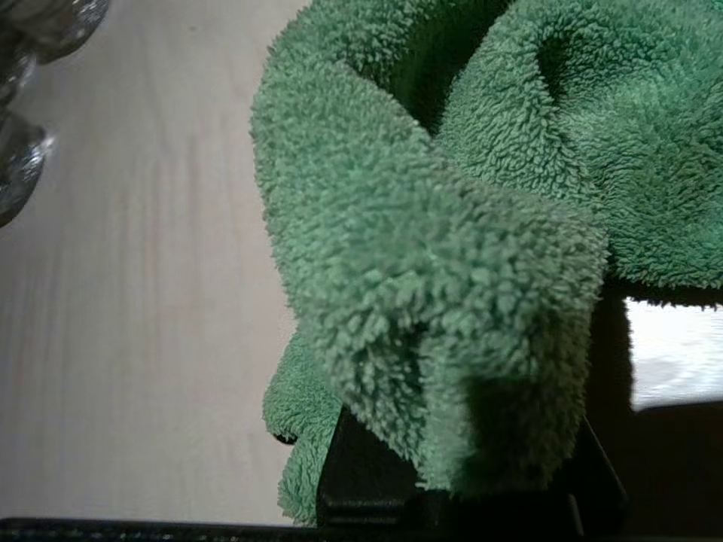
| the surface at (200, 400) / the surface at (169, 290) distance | 0.049 m. |
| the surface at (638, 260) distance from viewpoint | 0.100 m. |
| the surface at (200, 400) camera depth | 0.181 m. |
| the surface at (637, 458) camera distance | 0.103 m. |
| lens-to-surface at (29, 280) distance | 0.269 m. |
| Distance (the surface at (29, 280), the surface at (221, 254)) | 0.143 m. |
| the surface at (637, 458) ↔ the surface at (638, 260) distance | 0.044 m. |
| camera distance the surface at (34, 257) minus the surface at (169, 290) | 0.068 m. |
